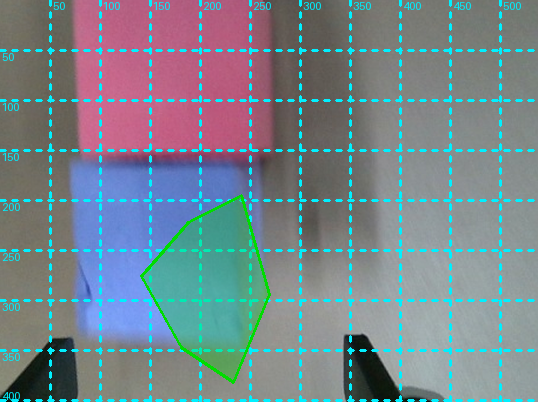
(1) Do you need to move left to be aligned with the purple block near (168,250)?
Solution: yes
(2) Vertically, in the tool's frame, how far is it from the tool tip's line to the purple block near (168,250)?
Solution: up by 3.7 cm
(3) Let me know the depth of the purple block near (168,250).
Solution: ~14.9 cm
